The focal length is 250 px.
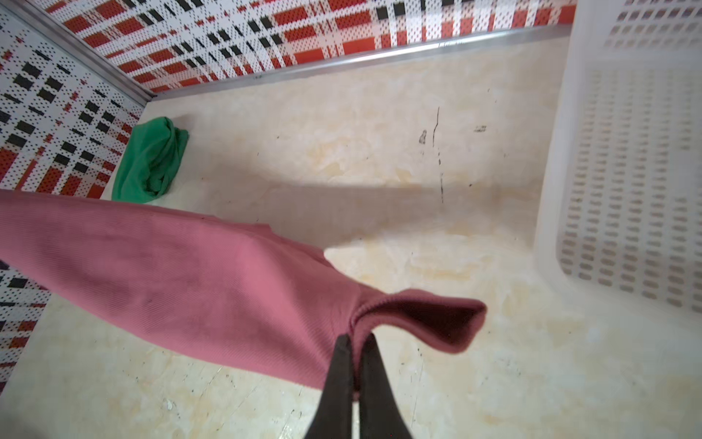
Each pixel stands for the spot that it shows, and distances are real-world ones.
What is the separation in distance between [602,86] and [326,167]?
0.36 metres

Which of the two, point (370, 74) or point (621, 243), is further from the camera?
point (370, 74)

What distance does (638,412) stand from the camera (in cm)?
20.7

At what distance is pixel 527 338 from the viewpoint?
24.6cm

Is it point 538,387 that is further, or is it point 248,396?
point 248,396

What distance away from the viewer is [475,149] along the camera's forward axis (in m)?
0.33

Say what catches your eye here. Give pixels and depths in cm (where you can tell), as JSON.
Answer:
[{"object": "pink cloth", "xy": [182, 281]}, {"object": "white perforated basket", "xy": [626, 159], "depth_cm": 26.0}]

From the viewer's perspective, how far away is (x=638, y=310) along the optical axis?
22.6 centimetres

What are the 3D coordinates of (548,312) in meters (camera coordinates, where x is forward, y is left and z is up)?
(0.247, -0.194, -0.092)

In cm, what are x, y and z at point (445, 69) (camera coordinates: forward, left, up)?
(38.9, -14.2, 21.5)

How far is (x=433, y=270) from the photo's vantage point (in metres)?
0.29

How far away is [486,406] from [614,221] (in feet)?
0.71

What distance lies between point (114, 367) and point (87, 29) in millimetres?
658

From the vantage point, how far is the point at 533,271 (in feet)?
0.86

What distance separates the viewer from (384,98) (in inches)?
16.05

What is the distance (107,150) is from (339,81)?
2.136 ft

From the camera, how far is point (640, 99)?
0.897 feet

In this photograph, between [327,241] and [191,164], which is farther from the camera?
[191,164]
